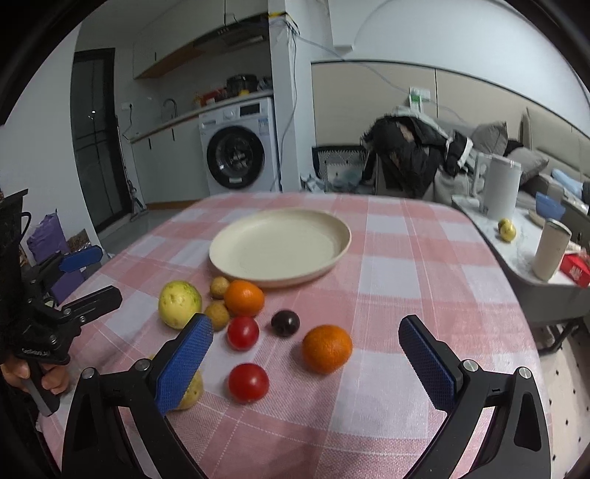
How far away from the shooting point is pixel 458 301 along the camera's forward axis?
0.208 m

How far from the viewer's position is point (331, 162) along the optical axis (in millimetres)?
1855

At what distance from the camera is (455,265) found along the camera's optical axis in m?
0.262

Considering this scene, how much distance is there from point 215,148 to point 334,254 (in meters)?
1.477

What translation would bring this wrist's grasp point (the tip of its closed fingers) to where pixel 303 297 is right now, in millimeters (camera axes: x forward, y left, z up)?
(114, 2, -10)

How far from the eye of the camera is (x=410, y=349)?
0.091m

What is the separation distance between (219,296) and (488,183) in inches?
35.09

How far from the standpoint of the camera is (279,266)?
0.948ft

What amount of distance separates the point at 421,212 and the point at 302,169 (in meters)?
1.294

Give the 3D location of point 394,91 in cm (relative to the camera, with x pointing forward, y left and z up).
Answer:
(148.3, -79.1, 143.2)

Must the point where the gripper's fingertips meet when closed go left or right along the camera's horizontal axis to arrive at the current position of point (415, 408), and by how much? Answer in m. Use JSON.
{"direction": "right", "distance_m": 0.081}

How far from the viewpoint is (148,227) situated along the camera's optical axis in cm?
170.2

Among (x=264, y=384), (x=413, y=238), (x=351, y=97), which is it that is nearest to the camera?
(x=264, y=384)

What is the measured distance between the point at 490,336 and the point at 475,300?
5.6 cm

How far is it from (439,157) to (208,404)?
140.0 centimetres

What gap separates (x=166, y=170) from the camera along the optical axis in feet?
5.917

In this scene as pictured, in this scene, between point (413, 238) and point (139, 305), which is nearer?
point (139, 305)

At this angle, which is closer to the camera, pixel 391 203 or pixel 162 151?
pixel 391 203

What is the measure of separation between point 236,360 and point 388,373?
0.129m

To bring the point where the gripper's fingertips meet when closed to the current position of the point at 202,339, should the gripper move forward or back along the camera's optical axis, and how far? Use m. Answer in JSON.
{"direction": "back", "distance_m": 0.034}

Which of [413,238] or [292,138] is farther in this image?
[292,138]

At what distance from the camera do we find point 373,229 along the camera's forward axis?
14.47 inches

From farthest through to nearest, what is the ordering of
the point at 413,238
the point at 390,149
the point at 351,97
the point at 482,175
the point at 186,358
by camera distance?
the point at 351,97
the point at 390,149
the point at 482,175
the point at 413,238
the point at 186,358

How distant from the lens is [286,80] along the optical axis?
1185 millimetres

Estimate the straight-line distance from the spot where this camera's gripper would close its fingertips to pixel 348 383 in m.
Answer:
0.075

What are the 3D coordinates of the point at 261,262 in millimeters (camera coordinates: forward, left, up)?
(301, 57, -11)

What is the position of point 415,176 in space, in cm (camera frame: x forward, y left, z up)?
(100.3, -56.1, 39.7)
